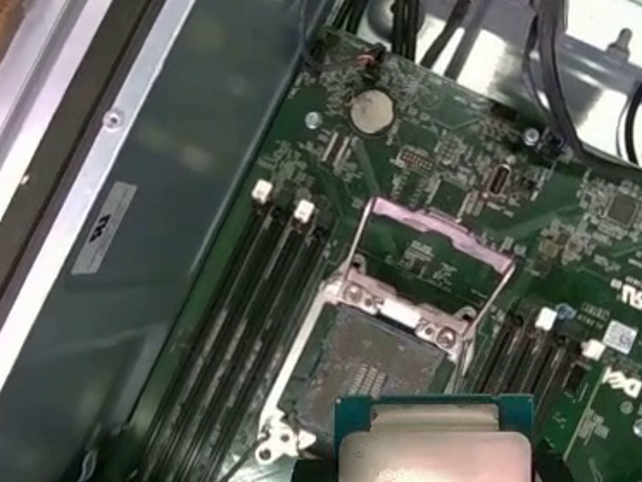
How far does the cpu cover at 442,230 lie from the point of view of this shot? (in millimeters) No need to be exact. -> ~309 millimetres.
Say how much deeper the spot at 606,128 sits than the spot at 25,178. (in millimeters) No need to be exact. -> ~145 millimetres.
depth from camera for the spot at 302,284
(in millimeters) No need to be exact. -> ~310 millimetres.
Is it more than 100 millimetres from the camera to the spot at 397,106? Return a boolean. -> True
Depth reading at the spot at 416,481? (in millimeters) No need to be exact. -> ~147 millimetres.
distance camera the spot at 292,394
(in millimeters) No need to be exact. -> ~313 millimetres.
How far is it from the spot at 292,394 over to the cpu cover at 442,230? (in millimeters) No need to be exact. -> ~100 millimetres.
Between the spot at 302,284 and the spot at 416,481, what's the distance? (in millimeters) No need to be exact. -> ~168 millimetres.
